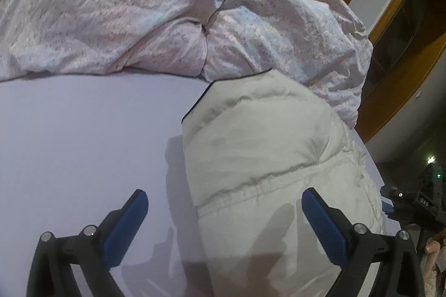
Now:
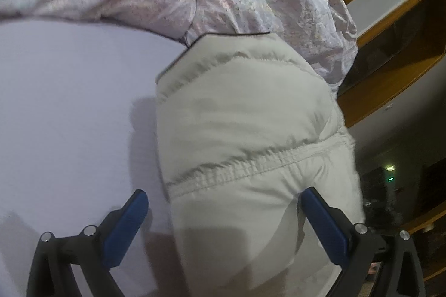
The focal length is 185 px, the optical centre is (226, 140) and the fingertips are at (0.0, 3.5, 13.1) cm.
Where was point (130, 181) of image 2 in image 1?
[169, 209]
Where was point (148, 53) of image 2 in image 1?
[171, 97]
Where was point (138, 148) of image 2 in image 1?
[173, 181]
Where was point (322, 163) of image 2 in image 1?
[320, 181]
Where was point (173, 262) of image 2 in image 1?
[202, 272]
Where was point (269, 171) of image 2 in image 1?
[271, 191]
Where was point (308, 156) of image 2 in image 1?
[307, 176]
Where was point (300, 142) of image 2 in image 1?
[297, 166]
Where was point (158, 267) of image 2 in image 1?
[189, 277]
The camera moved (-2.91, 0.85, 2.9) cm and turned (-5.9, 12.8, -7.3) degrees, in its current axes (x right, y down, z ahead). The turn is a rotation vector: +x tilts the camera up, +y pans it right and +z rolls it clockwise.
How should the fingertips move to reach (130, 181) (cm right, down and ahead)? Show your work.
Match in image 1: (169, 209)
Lens distortion: too large to triangulate
Depth ≈ 12.3 cm
Right of the camera ≈ -7.1 cm
Down from the camera ≈ 3.1 cm
From the fingertips = (right, down, depth) - fingertips = (-7.1, 3.1, 12.3) - (0.0, 3.5, 13.1) = (-7.1, -0.4, -0.8) cm
Between the fingers? no
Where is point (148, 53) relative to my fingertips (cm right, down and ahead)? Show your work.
Match in image 1: (171, 97)
Lens distortion: too large to triangulate
Depth ≈ 20.7 cm
Right of the camera ≈ -10.1 cm
Down from the camera ≈ -11.2 cm
From the fingertips = (right, down, depth) - fingertips = (-10.1, -11.2, 20.7) - (0.0, 3.5, 13.1) = (-10.1, -14.7, 7.6) cm
Between the fingers? no
